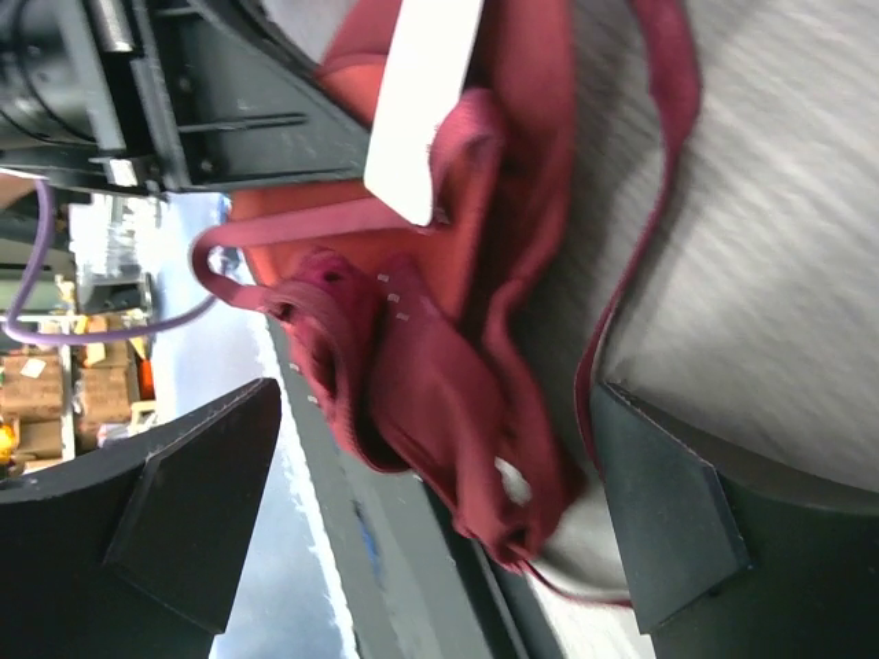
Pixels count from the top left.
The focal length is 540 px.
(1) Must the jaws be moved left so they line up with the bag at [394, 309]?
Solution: Yes
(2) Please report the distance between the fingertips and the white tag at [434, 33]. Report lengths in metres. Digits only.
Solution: 0.097
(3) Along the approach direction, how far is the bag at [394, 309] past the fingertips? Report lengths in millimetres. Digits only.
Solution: 27
